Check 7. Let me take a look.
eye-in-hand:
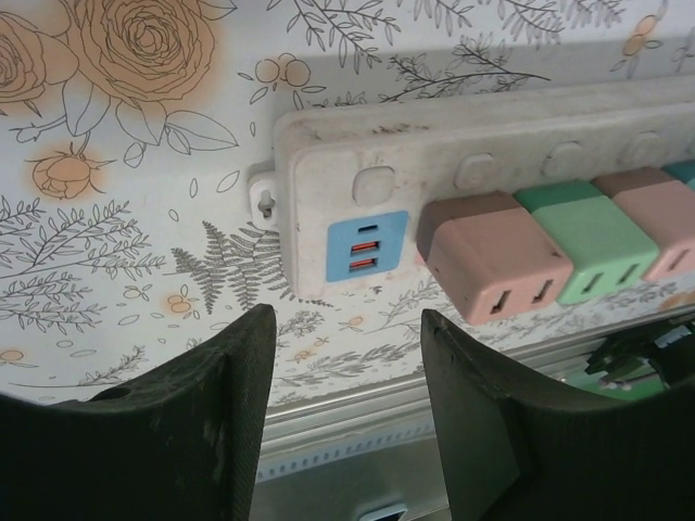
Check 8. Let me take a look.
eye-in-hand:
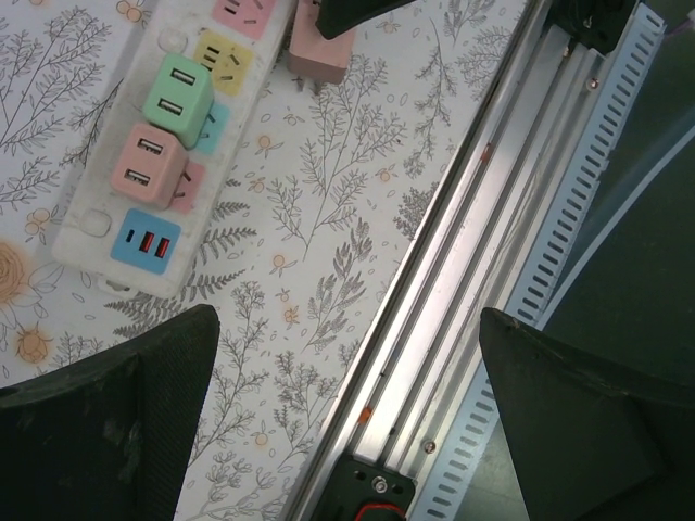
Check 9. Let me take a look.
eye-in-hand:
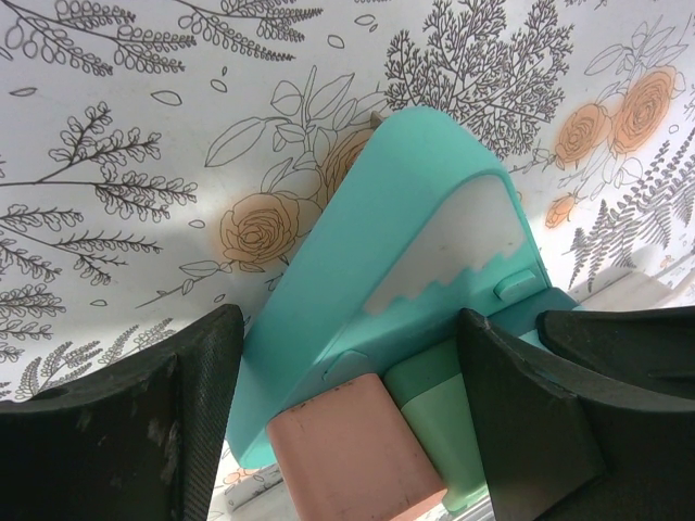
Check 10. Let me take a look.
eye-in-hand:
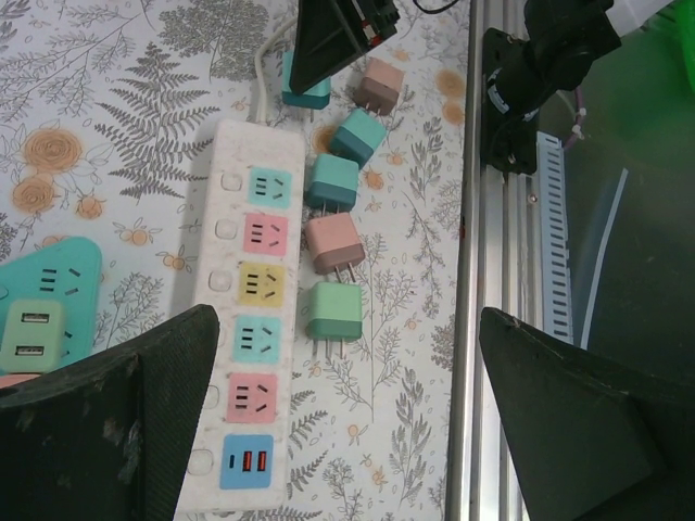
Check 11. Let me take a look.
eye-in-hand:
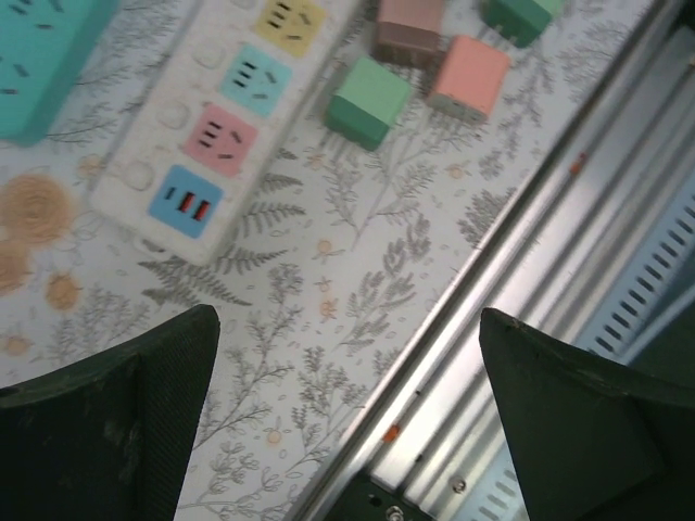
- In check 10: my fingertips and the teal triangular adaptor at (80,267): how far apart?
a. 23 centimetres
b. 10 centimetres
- a
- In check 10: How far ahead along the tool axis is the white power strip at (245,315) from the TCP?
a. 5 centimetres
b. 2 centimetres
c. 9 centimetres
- c
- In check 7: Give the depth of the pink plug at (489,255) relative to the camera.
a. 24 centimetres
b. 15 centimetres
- b
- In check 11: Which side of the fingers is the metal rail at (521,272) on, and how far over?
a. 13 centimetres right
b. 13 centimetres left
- a
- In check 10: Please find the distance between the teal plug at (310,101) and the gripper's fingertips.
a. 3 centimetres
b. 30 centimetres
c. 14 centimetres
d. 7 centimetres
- b
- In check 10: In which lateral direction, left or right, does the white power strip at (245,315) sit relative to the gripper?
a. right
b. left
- b
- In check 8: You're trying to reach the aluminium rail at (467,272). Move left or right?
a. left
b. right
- b
